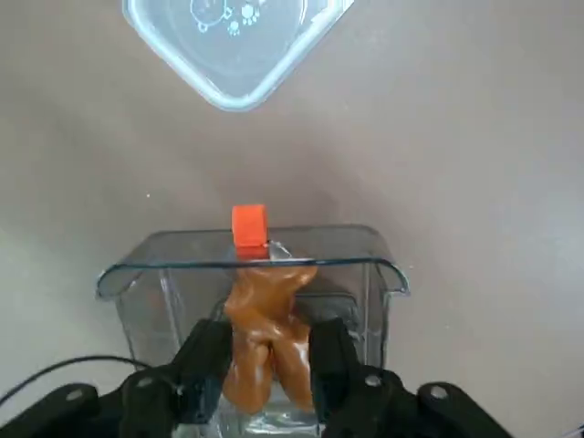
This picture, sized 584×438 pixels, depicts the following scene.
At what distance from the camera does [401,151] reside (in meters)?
0.262

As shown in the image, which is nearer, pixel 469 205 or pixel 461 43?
pixel 461 43

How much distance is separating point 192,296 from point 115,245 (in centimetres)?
8.0

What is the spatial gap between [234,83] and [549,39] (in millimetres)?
211

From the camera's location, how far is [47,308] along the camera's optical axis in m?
0.338

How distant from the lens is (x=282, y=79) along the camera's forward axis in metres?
0.247

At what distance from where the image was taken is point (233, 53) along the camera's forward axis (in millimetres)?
243

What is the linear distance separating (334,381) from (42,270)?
1.074 feet

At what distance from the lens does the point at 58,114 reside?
0.876ft

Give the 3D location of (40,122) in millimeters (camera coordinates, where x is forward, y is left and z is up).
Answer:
(270, 197, 77)

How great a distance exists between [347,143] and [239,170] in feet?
0.278

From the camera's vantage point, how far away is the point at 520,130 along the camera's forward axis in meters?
0.251

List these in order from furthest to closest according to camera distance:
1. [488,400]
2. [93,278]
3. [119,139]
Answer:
[488,400], [93,278], [119,139]

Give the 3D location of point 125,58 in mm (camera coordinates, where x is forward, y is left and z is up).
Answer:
(249, 121, 117)

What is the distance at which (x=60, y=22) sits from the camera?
24.3 centimetres

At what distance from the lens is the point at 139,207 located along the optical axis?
29.3cm

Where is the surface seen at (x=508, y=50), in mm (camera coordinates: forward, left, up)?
(232, -142, 114)

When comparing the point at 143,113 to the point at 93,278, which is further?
the point at 93,278

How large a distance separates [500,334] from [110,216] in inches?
14.17

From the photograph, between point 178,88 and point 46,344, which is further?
point 46,344

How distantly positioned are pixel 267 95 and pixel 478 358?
30.2 cm

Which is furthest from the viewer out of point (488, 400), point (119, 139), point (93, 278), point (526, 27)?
point (488, 400)

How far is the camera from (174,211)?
11.50 inches
